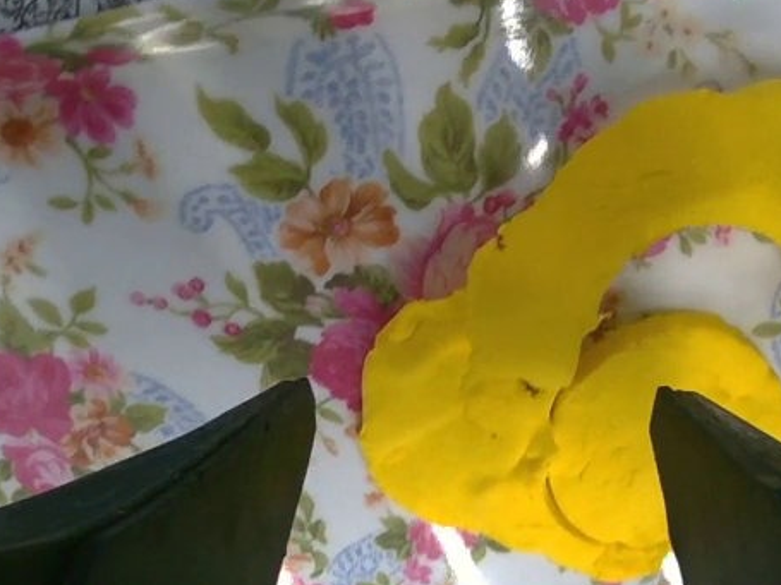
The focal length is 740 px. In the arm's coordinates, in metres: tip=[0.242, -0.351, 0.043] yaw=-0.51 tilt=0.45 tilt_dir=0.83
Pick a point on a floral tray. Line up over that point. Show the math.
Floral tray: pixel (108, 217)
Going straight down, the gripper lands at: (471, 367)
Gap right in the image ≈ -0.075 m
Gap up in the image ≈ 0.032 m
Image right, in the arm's axes = (cos(yaw), sin(yaw)) = (cos(-0.51), sin(-0.51)) = (0.873, -0.488)
Image up, in the arm's axes = (-sin(yaw), cos(yaw)) = (0.488, 0.873)
Move = gap right * image right + gap up * image up = -0.075 * (0.873, -0.488) + 0.032 * (0.488, 0.873) = (-0.050, 0.065) m
Goal = tip + move = (0.242, -0.351) + (-0.050, 0.065) = (0.192, -0.286) m
Length of the move = sqrt((-0.050)^2 + 0.065^2) = 0.082 m
Lined up already (within 0.02 m)? 0.082 >= 0.02, so no
